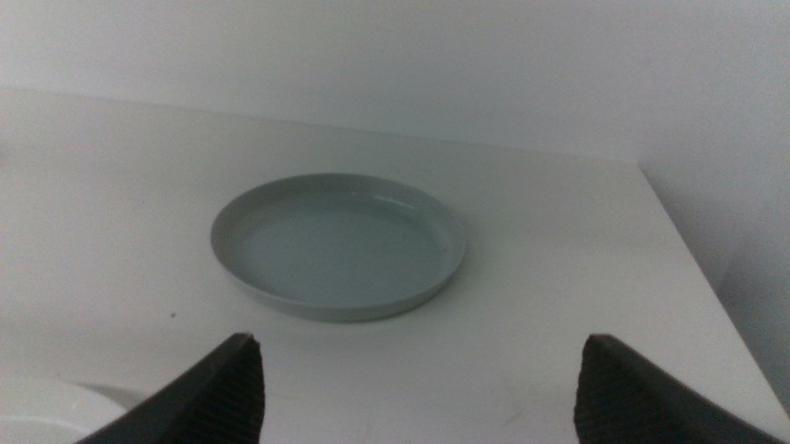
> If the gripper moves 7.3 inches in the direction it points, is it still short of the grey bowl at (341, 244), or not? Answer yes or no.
Yes.
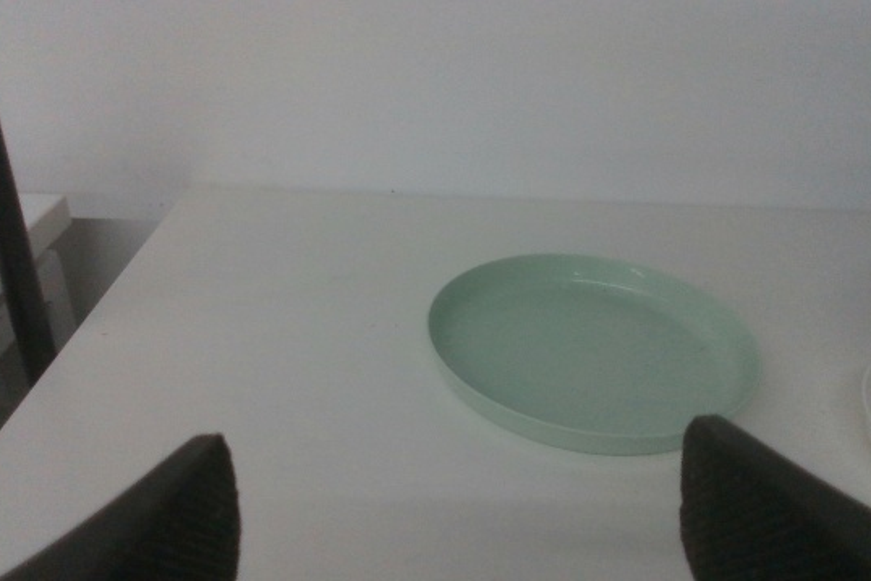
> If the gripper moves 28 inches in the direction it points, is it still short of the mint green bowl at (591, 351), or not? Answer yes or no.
No.
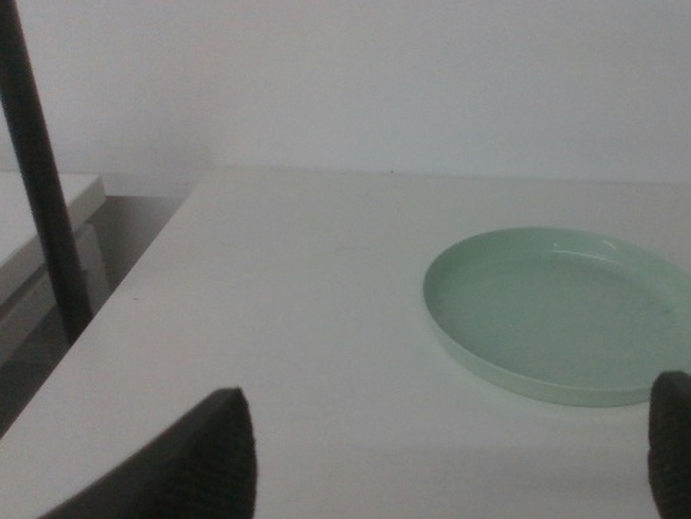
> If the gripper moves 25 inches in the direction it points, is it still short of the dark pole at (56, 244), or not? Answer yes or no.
No.
